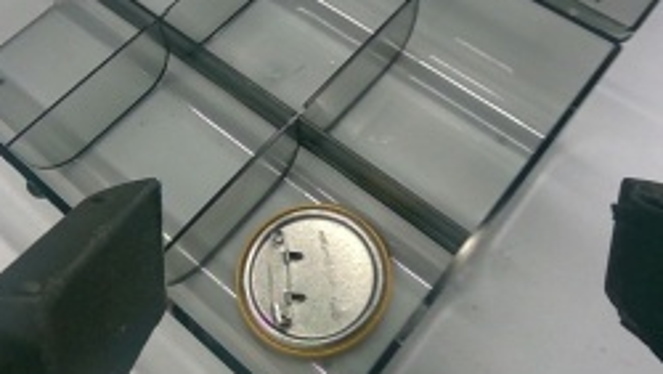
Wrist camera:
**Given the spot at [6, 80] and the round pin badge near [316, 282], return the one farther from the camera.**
spot at [6, 80]

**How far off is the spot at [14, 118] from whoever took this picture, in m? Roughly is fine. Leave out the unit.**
0.20

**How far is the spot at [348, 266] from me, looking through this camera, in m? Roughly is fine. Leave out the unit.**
0.16

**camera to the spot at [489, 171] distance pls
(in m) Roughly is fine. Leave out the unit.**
0.18

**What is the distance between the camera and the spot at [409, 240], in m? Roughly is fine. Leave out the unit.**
0.17

